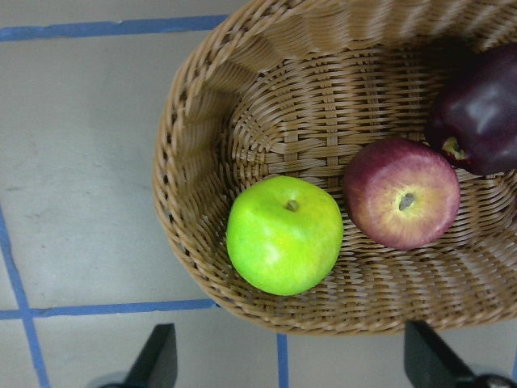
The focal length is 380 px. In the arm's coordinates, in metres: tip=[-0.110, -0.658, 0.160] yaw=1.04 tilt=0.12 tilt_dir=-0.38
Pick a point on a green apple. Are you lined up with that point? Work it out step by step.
Green apple: at (284, 232)
Spot straight below the gripper: (276, 252)
Error right in the image ≈ 0.006 m
Error up in the image ≈ 0.013 m
Image right, in the arm's axes = (cos(yaw), sin(yaw)) = (cos(1.04), sin(1.04)) = (0.506, 0.862)
Image up, in the arm's axes = (-sin(yaw), cos(yaw)) = (-0.862, 0.506)
Move = error right × image right + error up × image up = 0.006 × (0.506, 0.862) + 0.013 × (-0.862, 0.506) = (-0.008, 0.012) m
Target = tip + move = (-0.110, -0.658) + (-0.008, 0.012) = (-0.118, -0.646) m
Distance to move = √((-0.008)² + 0.012²) = 0.014 m
Lined up (within 0.02 m)? 0.014 < 0.02, so yes
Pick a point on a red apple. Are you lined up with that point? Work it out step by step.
Red apple: at (401, 187)
Spot straight below the gripper: (276, 252)
Error right in the image ≈ 0.079 m
Error up in the image ≈ 0.041 m
Image right, in the arm's axes = (cos(yaw), sin(yaw)) = (cos(1.04), sin(1.04)) = (0.506, 0.862)
Image up, in the arm's axes = (-sin(yaw), cos(yaw)) = (-0.862, 0.506)
Move = error right × image right + error up × image up = 0.079 × (0.506, 0.862) + 0.041 × (-0.862, 0.506) = (0.005, 0.089) m
Target = tip + move = (-0.110, -0.658) + (0.005, 0.089) = (-0.105, -0.569) m
Distance to move = √(0.005² + 0.089²) = 0.089 m
Lined up (within 0.02 m)? 0.089 ≥ 0.02, so no
